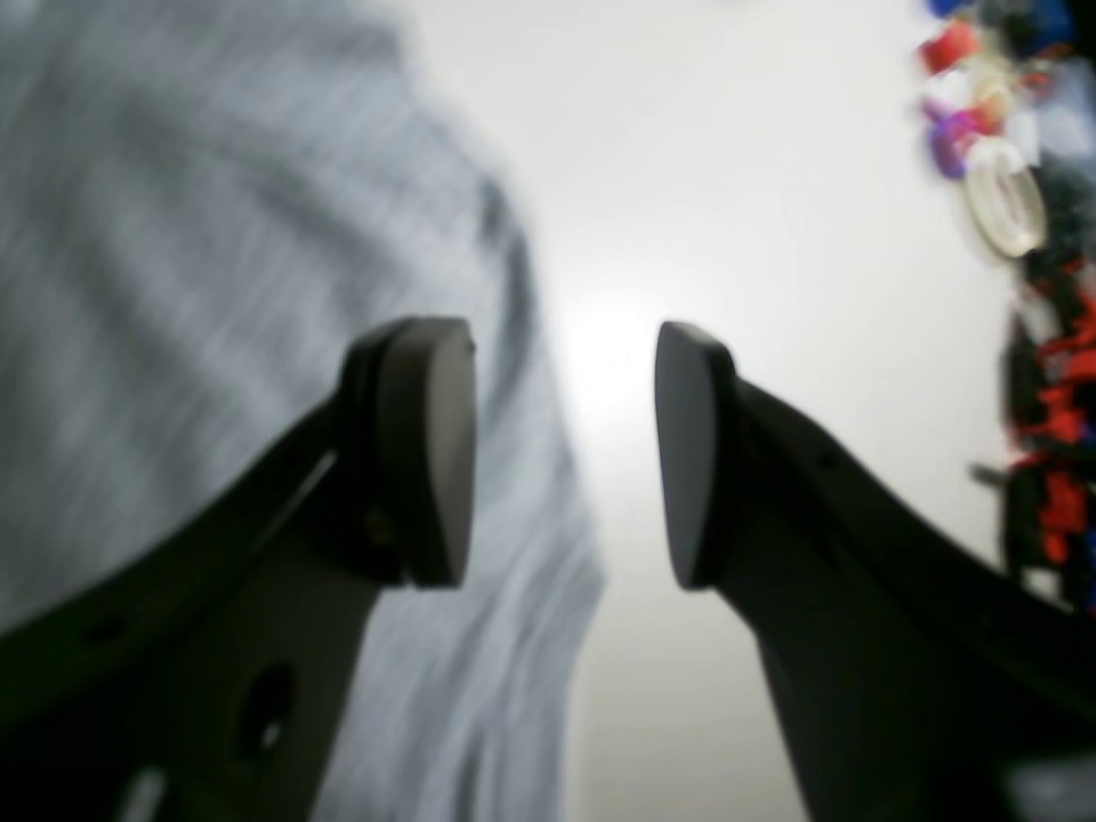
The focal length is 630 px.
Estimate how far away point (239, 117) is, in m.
0.206
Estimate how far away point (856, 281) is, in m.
0.436
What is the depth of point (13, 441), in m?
0.155
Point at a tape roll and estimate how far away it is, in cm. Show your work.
Pixel: (1008, 207)
Opposite edges: (976, 141), (1028, 252)
Span in pixels = √((1028 - 976)² + (252 - 141)²) = 123 px
Actual span ≈ 11.9 cm
Distance from the camera = focal length × actual span / span in pixels = 630 × 11.9 / 123 = 61.0 cm
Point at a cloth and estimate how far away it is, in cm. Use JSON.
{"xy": [118, 227], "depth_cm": 17.8}
